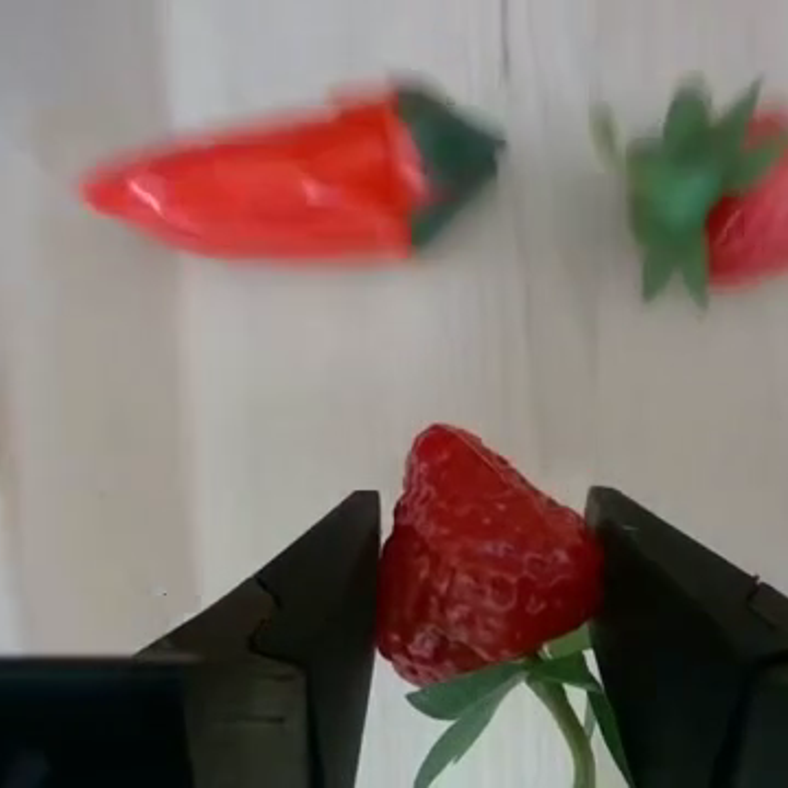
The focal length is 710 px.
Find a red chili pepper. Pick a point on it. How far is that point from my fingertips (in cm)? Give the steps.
Where the fingertips would meet: pixel (483, 525), depth ~ 11.0 cm
Red chili pepper: pixel (340, 182), depth ~ 12.4 cm
Forward = object depth - fingertip depth = 12.4 - 11.0 = 1.4 cm
Right of the fingertips ~ -2.4 cm
Down from the fingertips ~ -5.7 cm
Straight-line distance = sqrt(forward**2 + right**2 + down**2) = sqrt(1.4**2 + (-2.4)**2 + (-5.7)**2) = 6.3 cm
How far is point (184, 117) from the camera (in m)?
0.154
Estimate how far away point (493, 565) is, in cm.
8.5
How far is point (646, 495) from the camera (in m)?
0.151
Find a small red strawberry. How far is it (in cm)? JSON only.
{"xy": [729, 171], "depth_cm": 11.9}
